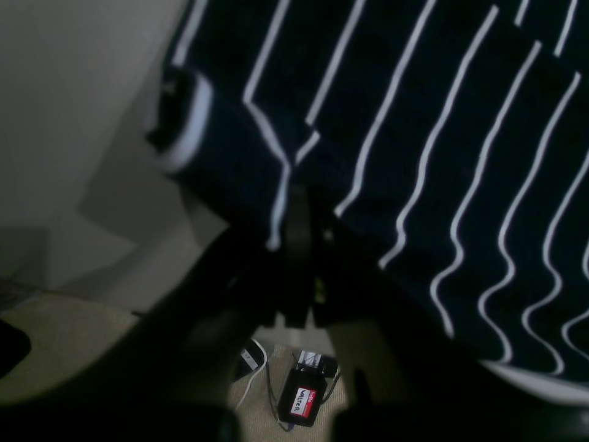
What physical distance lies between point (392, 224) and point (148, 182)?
99mm

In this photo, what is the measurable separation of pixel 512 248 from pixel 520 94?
3.00 inches

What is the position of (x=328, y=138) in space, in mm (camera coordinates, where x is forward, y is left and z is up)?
(130, -13, 32)

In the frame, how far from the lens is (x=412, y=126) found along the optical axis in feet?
0.48

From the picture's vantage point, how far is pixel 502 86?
0.15 m

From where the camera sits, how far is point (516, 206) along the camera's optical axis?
0.17m

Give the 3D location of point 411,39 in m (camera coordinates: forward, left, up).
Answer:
(0.137, -0.048, 0.074)

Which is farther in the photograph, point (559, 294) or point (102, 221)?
point (559, 294)

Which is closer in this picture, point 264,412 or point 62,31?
point 62,31

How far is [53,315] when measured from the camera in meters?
0.76

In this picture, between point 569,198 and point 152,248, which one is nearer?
point 152,248

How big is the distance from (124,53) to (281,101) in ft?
0.19

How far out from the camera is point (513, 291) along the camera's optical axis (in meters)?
0.18

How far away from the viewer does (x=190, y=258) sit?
0.13 metres

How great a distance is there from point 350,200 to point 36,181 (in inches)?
4.48

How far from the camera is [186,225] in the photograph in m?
0.13

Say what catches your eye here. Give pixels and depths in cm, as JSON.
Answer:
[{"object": "cloth", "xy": [443, 153], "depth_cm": 15.3}]

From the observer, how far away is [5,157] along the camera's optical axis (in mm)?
112
